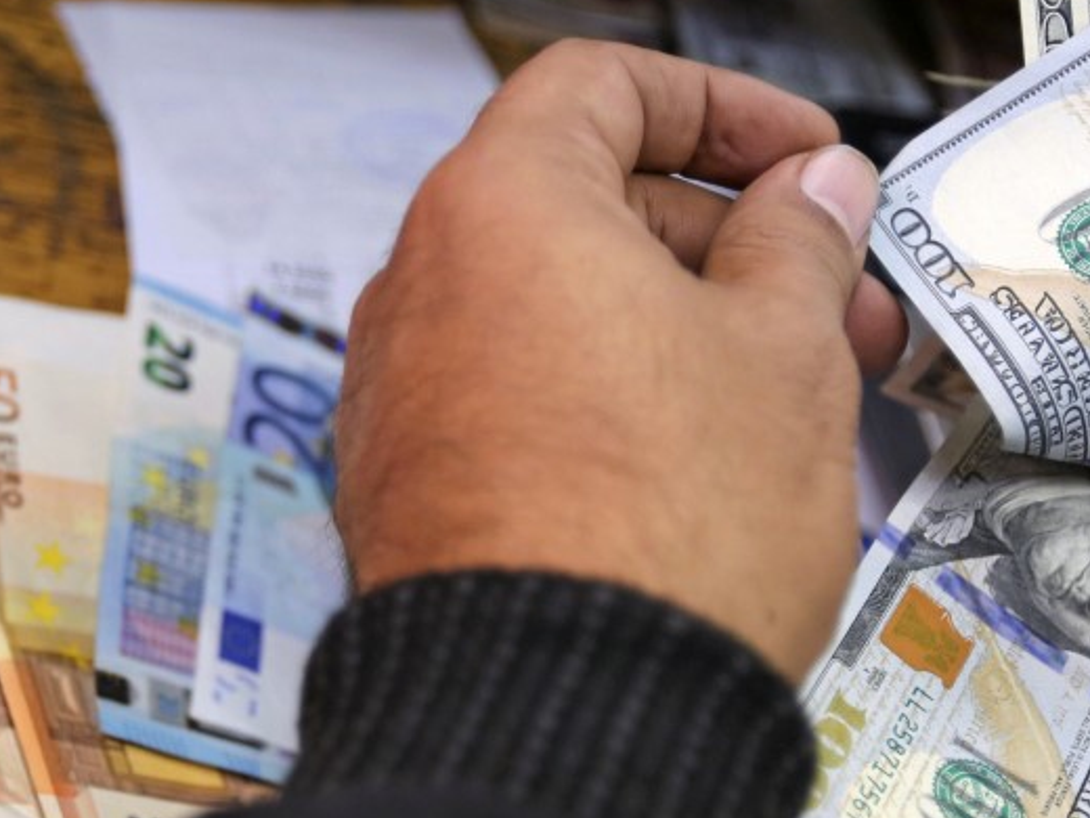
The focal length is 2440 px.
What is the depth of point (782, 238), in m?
0.43
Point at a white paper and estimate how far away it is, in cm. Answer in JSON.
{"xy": [273, 135], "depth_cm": 65.9}
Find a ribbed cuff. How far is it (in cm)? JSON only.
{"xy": [564, 718], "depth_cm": 35.1}
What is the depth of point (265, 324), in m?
0.60
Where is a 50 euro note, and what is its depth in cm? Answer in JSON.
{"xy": [59, 584], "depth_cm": 51.2}
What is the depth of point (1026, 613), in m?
0.48
